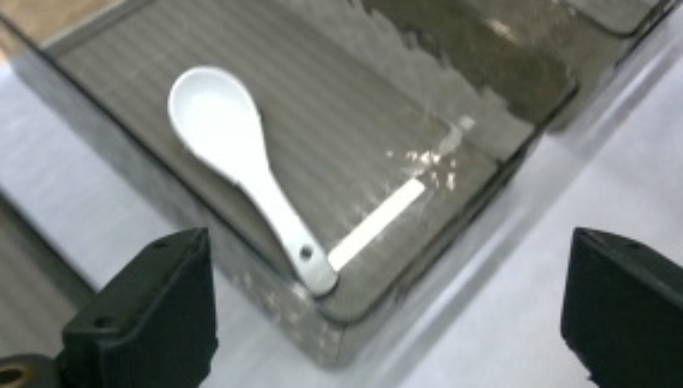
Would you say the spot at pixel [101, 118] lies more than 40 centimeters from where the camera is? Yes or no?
No.
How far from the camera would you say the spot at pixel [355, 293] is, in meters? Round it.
Roughly 0.24 meters.
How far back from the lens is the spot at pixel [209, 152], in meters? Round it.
Roughly 0.26 meters.
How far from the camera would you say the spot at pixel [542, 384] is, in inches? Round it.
Roughly 9 inches.
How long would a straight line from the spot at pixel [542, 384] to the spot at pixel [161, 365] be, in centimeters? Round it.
Roughly 21 centimeters.
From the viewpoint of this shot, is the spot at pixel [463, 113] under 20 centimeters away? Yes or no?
No.
